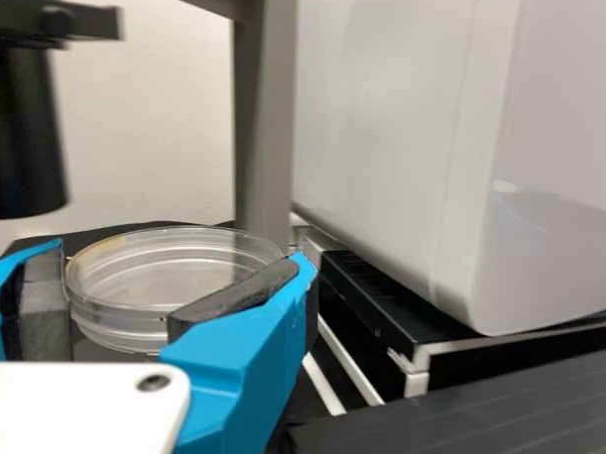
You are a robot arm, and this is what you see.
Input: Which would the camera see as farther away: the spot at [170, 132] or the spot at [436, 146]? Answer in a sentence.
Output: The more distant is the spot at [170, 132].
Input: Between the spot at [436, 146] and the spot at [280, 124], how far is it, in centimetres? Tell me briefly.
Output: Best guess: 10.6 cm.
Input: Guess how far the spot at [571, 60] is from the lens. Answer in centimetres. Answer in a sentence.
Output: It's 25.8 cm away.
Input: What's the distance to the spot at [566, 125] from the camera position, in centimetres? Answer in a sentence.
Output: The spot at [566, 125] sits about 27.3 cm away.
